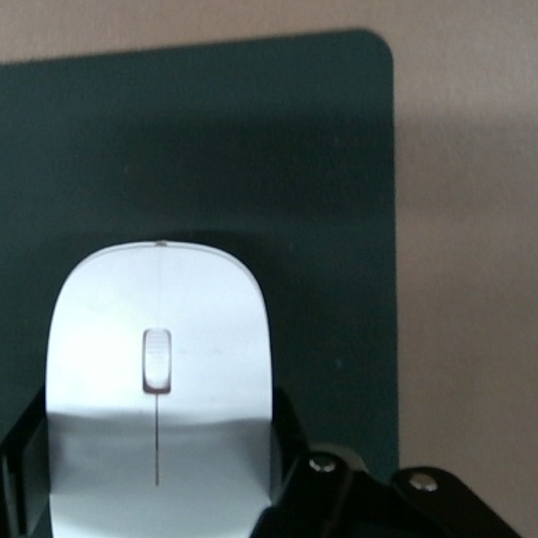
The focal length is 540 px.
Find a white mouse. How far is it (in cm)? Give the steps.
Location: (160, 363)
Edges: (46, 399), (270, 399)
Size in the image = 270 − 46 = 224 px
Actual size ≈ 5.5 cm
Distance from the camera = focal length × actual size ÷ size in the image = 540 × 5.5 ÷ 224 = 13.3 cm
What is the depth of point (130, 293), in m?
0.131
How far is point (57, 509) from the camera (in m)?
0.132
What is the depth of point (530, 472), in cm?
18.9
